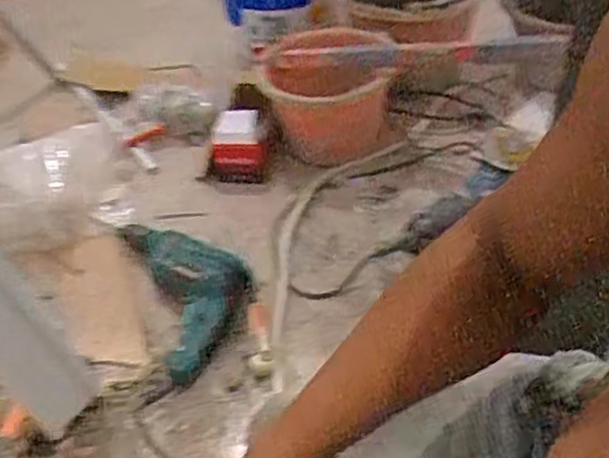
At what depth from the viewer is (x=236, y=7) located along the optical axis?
1.310 m

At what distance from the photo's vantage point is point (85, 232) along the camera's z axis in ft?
3.407

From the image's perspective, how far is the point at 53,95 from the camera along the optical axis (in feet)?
4.317

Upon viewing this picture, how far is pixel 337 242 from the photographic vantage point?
101.8 cm

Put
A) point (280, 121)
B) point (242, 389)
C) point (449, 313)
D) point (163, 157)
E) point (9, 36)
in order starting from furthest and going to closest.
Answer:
point (9, 36)
point (163, 157)
point (280, 121)
point (242, 389)
point (449, 313)

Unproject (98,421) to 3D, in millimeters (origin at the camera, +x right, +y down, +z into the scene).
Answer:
(-254, 237, 822)

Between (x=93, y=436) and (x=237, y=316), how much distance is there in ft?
0.773

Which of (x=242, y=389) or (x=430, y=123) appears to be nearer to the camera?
(x=242, y=389)

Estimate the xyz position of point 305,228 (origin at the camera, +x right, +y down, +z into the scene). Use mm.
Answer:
(2, -2, 1033)

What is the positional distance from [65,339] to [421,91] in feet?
2.299

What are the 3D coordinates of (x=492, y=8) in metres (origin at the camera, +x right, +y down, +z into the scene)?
(0.338, -0.395, 1.215)

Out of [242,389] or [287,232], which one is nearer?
[242,389]

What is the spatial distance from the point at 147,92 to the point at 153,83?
0.022m

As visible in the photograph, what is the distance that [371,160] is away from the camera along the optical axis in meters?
1.137

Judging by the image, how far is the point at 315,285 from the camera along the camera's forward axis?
37.72 inches

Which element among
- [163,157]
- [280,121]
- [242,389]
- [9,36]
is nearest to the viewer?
[242,389]

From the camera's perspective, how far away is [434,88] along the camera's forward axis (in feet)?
3.837

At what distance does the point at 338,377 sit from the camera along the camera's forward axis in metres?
0.478

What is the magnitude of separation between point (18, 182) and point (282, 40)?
0.517m

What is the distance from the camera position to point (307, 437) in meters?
0.473

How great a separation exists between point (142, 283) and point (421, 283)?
572 millimetres

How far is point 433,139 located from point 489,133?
9.5 cm

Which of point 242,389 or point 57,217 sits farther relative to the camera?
point 57,217
